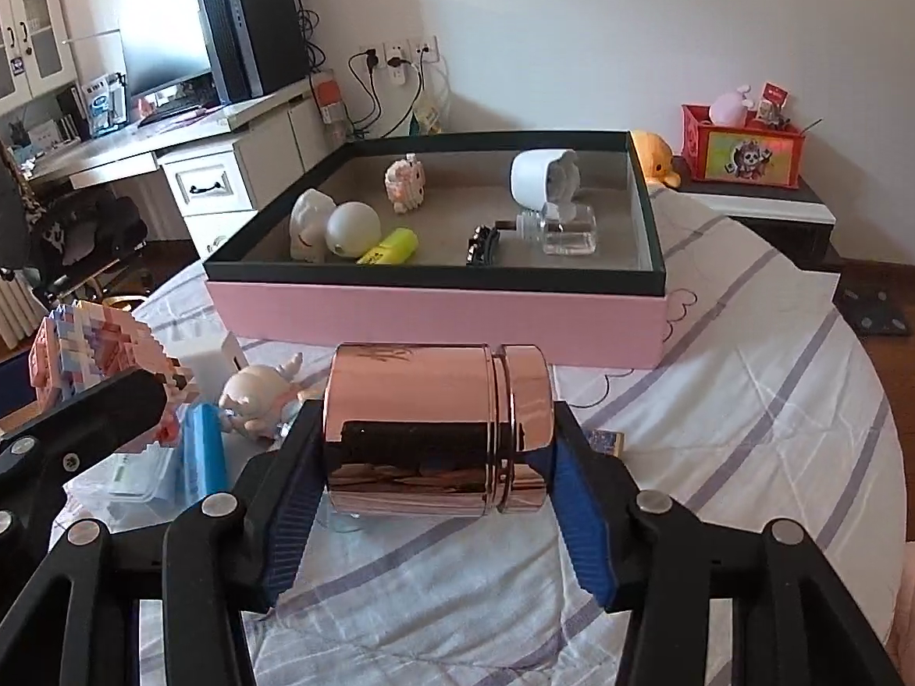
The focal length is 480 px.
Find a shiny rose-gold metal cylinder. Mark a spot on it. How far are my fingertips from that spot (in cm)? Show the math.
Where the fingertips would meet: pixel (436, 424), depth ≈ 12.9 cm
Shiny rose-gold metal cylinder: pixel (425, 428), depth ≈ 9.7 cm
Ahead = object depth − fingertip depth = 9.7 − 12.9 = -3.2 cm
Right of the fingertips ≈ -0.2 cm
Down from the fingertips ≈ -0.8 cm
Distance = √(ahead² + right² + down²) = √((-3.2)² + (-0.2)² + (-0.8)²) = 3.3 cm
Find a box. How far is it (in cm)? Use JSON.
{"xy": [590, 311], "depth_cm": 22.9}
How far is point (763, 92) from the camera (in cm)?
108.2
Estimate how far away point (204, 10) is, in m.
1.08
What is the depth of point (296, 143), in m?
1.33
